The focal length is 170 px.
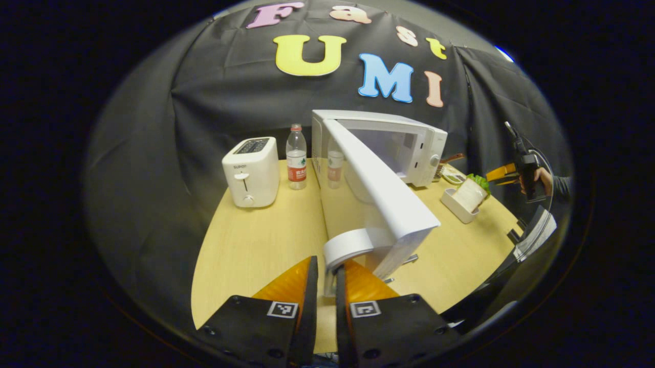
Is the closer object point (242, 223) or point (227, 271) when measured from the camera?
point (227, 271)

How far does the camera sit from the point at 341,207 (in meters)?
0.23

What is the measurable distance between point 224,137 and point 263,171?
423 millimetres

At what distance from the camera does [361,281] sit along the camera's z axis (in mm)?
94

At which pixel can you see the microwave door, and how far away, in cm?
(381,192), 12.0 cm

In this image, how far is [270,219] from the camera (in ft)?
1.38

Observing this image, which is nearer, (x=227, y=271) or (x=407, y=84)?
(x=227, y=271)

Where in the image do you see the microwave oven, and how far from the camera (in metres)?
(394,148), 0.620 metres

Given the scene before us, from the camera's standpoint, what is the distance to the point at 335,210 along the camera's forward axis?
0.27 m

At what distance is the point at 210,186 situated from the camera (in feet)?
2.36

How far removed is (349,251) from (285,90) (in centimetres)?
72.6

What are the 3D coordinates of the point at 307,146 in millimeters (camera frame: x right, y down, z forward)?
(-94, -218, 742)

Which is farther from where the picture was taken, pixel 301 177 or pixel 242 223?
pixel 301 177

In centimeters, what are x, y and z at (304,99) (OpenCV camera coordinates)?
(-10.1, -44.0, 62.0)

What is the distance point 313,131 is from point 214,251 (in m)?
0.55

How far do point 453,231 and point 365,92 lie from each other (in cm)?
80.2

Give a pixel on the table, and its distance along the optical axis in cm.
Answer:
(256, 245), 33.3 cm

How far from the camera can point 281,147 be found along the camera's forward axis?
0.72 m

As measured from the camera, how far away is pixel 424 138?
0.48 metres

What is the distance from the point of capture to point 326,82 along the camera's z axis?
0.60 m
